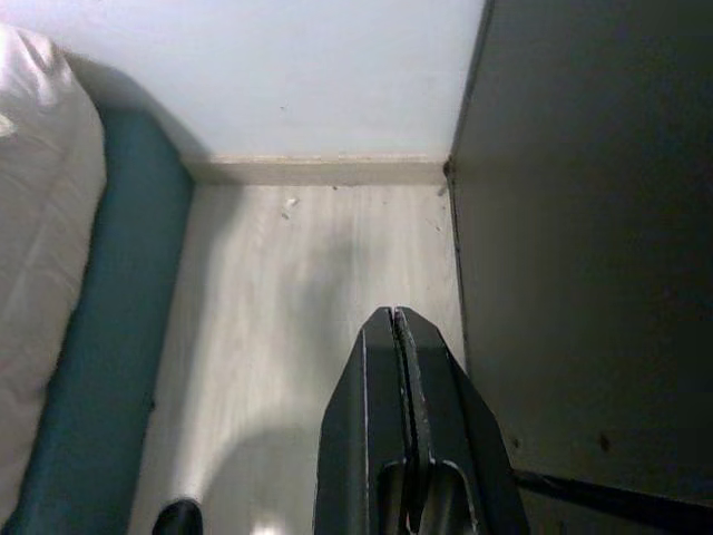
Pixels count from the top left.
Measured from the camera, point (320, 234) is 32.5 in away.
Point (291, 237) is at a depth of 32.6 in.
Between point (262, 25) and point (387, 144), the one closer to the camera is point (262, 25).
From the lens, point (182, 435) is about 27.6 in away.
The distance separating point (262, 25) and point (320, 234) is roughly 14.4 in.
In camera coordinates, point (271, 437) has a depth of 27.3 in.
